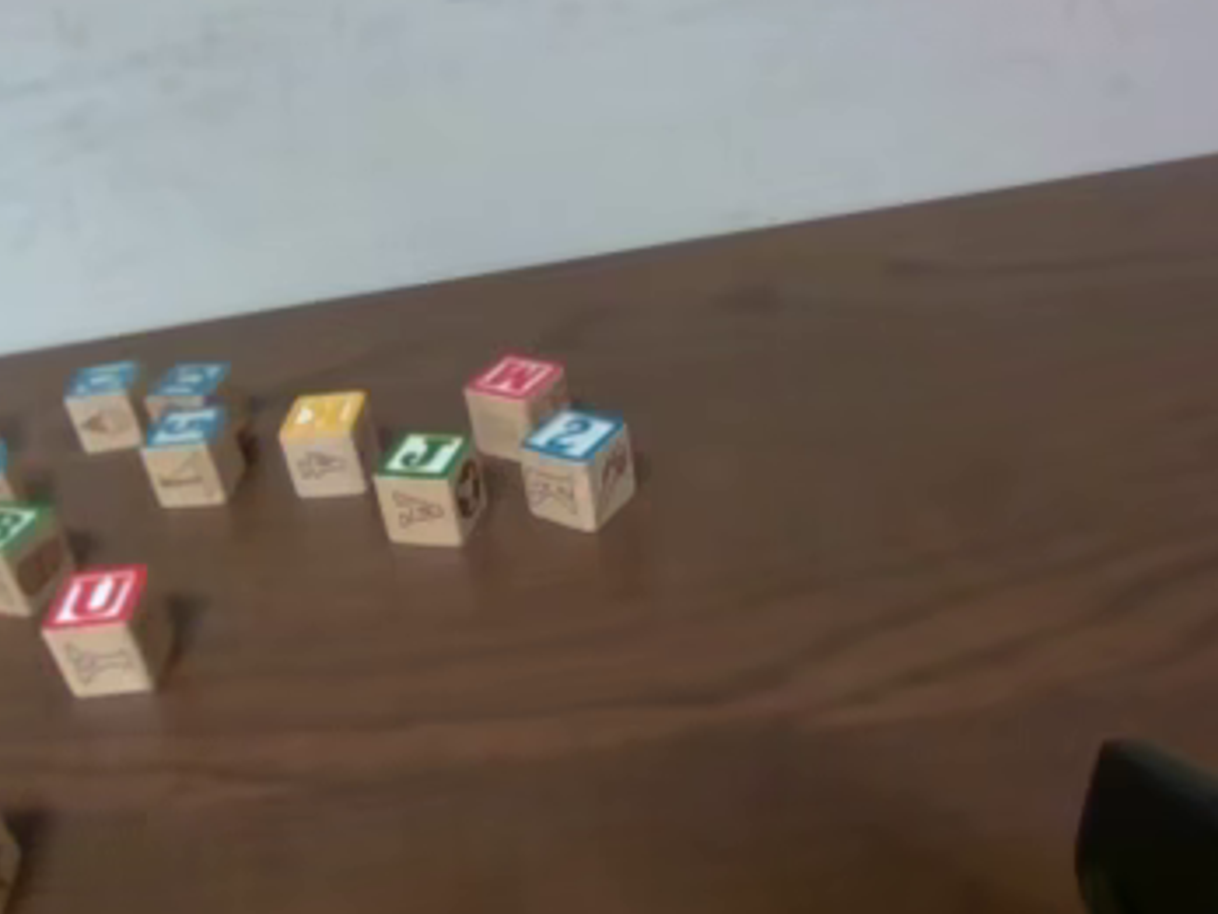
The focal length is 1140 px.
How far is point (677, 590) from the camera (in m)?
0.373
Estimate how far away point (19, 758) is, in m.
0.362
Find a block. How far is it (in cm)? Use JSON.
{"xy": [432, 495], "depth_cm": 40.3}
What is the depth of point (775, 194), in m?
0.597
